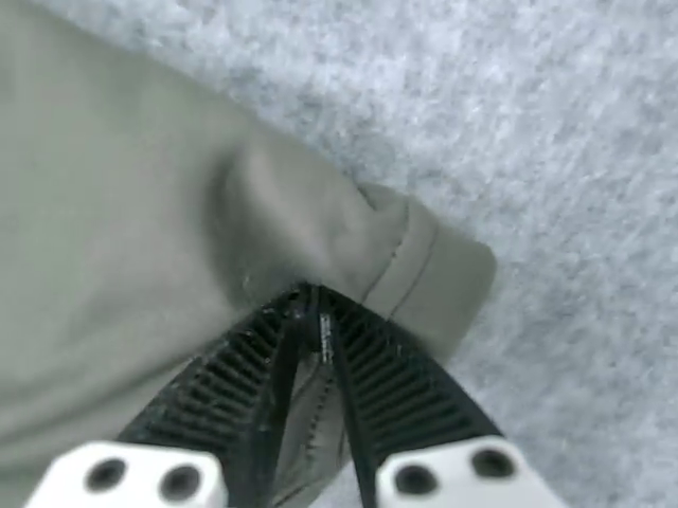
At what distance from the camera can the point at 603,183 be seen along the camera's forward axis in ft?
0.38

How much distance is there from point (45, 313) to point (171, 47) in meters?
0.07

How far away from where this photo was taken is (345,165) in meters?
0.11

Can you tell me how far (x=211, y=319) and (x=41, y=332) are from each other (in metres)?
0.04

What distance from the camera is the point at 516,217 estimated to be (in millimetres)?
117

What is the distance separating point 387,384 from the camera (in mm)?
96

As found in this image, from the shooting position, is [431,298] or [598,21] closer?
[598,21]

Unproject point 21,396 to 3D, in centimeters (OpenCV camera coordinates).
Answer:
(-8.4, 4.0, 12.9)

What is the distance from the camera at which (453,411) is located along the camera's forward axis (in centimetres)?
8.9

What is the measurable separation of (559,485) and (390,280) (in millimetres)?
84

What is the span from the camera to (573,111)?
4.27 inches

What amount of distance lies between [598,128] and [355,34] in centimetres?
5.9

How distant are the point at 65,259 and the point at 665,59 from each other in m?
0.15

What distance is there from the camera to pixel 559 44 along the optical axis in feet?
0.34

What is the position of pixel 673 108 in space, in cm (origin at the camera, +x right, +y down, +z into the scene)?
(7.7, -3.1, 10.9)

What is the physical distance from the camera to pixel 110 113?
11.0cm

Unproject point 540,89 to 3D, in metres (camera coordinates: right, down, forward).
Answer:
(0.046, -0.035, 0.107)

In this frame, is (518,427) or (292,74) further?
(518,427)

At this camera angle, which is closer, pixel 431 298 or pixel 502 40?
pixel 502 40

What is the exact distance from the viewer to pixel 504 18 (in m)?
0.10

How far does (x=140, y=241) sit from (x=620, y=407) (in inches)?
5.42
